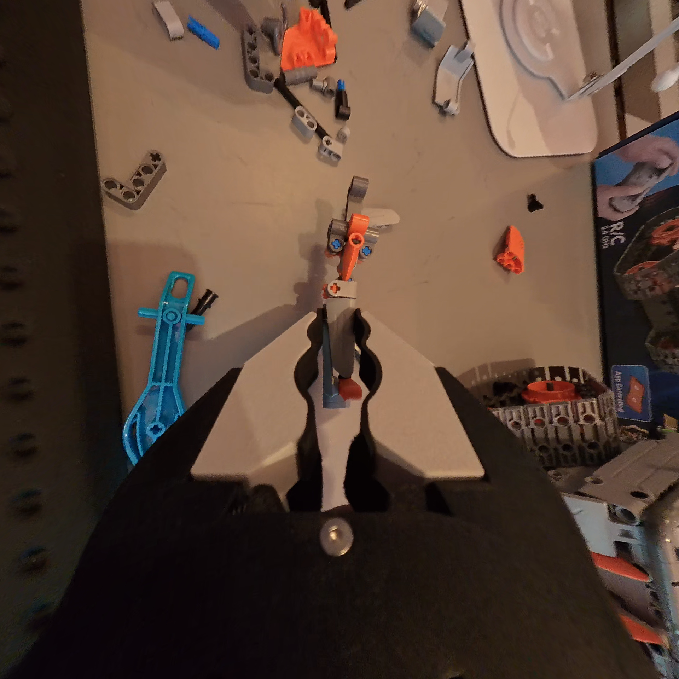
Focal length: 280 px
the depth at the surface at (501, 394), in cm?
23.0 cm.
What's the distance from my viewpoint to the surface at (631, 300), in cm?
27.6 cm.
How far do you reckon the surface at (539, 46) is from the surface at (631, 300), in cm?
25.2 cm.
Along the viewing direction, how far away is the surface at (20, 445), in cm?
10.9 cm.
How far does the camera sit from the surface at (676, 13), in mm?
1270 mm.
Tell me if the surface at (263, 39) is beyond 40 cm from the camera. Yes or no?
No.
